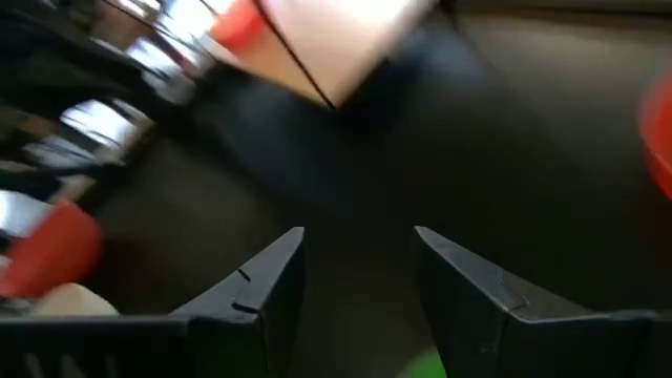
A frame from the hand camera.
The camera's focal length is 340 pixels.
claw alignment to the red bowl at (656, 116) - 20.2 cm to the right; 2.3 cm up
